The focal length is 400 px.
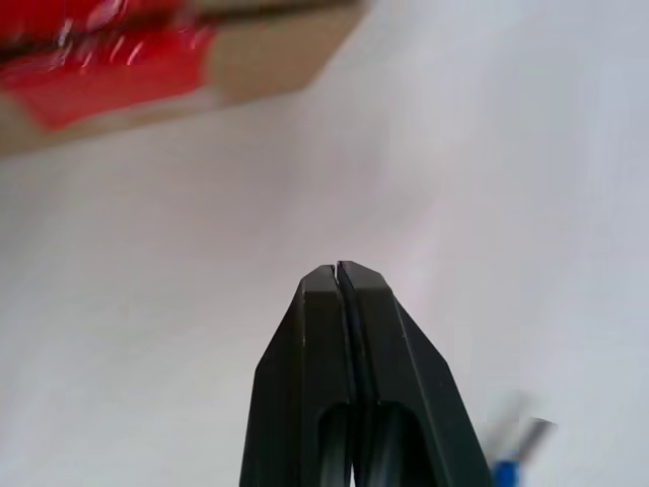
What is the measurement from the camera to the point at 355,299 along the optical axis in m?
0.072

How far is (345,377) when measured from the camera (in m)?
0.060

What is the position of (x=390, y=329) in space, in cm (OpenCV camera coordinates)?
(1.2, 1.4, 6.7)

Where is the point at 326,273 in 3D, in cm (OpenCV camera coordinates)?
(0.2, 0.6, 8.5)

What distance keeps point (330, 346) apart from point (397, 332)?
0.46 inches

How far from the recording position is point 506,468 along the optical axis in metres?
0.184

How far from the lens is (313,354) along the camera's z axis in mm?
63

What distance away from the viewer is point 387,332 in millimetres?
66

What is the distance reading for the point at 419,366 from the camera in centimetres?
6.3

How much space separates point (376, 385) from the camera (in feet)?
0.191

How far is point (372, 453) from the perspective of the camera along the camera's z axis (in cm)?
6.2

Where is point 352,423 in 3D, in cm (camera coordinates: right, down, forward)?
(0.5, 2.7, 6.0)

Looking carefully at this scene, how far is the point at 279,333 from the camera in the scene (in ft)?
0.230
